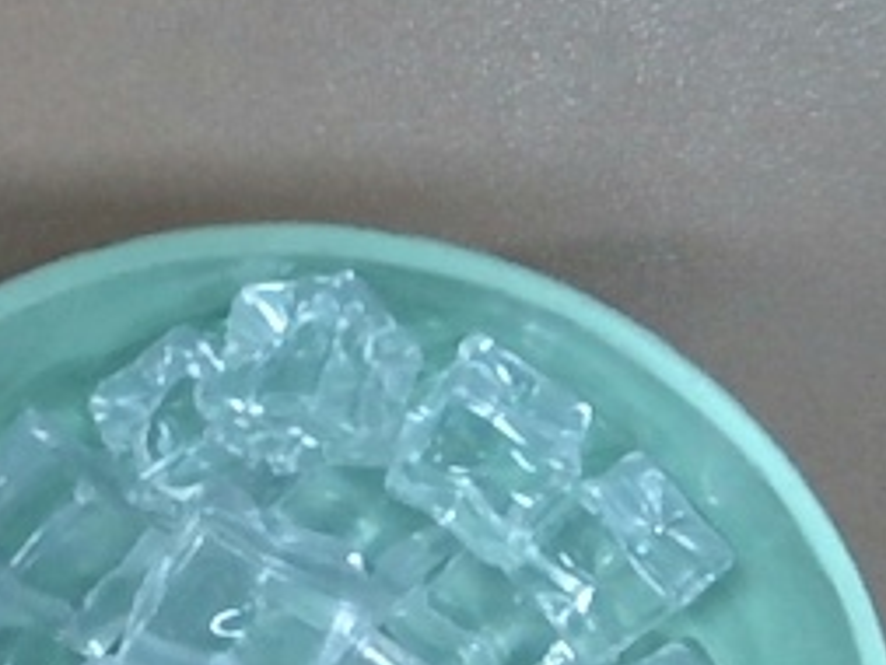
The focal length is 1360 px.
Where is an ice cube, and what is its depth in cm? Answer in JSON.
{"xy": [309, 386], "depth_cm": 15.6}
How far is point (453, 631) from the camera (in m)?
0.17
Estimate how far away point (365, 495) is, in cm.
16.2
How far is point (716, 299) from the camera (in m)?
0.19
